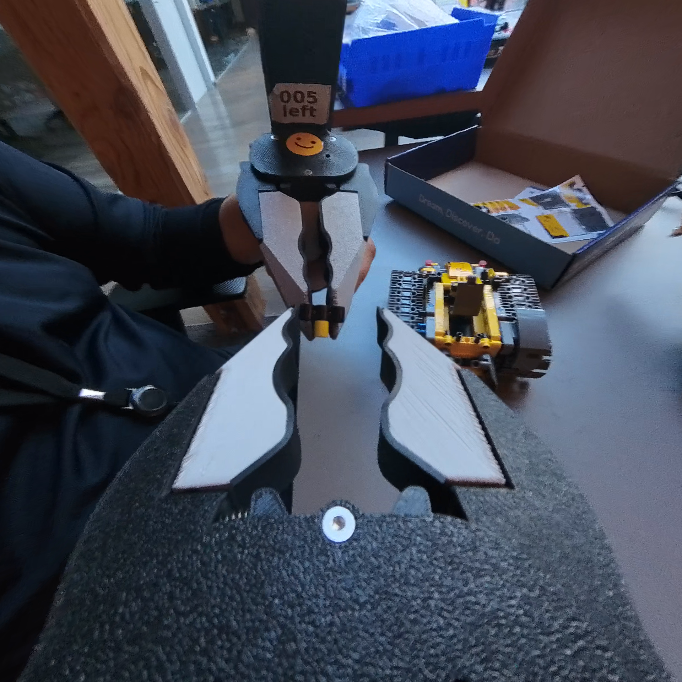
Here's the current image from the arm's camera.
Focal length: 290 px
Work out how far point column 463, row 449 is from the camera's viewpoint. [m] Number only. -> 0.070
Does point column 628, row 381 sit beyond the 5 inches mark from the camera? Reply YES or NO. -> YES
